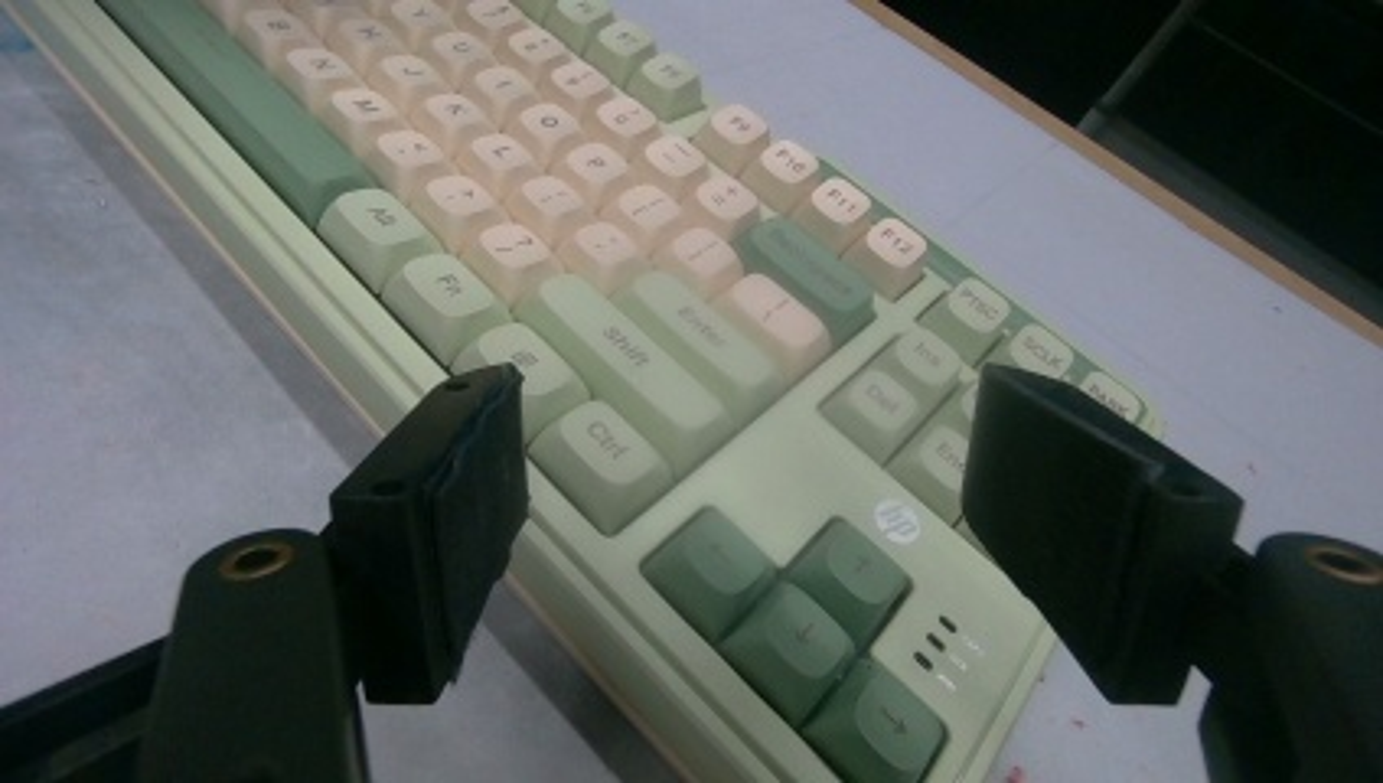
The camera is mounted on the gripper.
Q: If the photo is rotated 90 degrees clockwise, which ends up farther right: the green space bar or the Ctrl key located at column 601, row 464?
A: the green space bar
Q: If x-coordinates increased from the right edge toward the left edge, would the Ctrl key located at column 601, row 464 have a lower x-coordinate than the green space bar?
A: yes
Q: In a photo editor, should I drag the green space bar right or left to bring it horizontally closer to the Ctrl key located at column 601, row 464?
A: right
Q: A caption banner slides in from one edge of the photo. From which edge, bottom or top, must it come to cover the green space bar before the Ctrl key located at column 601, row 464?
A: top
